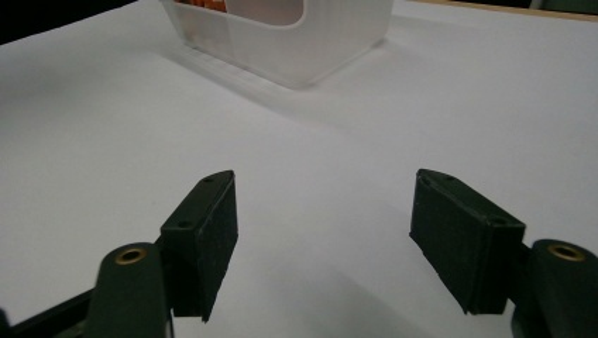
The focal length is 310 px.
the container at pixel (296, 42) depth:
0.219 m
deeper object, pixel (129, 57) vs pixel (90, 238):
Pixel (129, 57)
camera depth of pixel (240, 138):
0.217 m
farther from viewpoint pixel (217, 82) vs pixel (295, 73):
Pixel (217, 82)
pixel (340, 162) distance from lens:
0.186 m
pixel (373, 266) z-depth:
0.136 m
